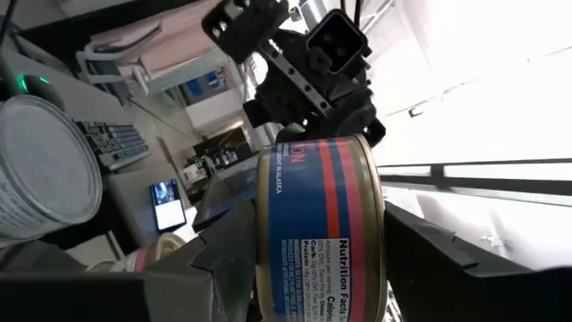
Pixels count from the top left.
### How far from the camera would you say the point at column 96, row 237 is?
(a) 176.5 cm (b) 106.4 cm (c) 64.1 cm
c

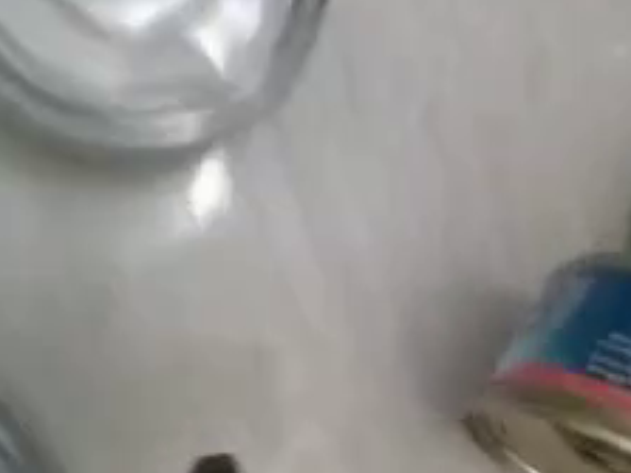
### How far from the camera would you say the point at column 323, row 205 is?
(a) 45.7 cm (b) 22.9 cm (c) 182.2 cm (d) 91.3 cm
b

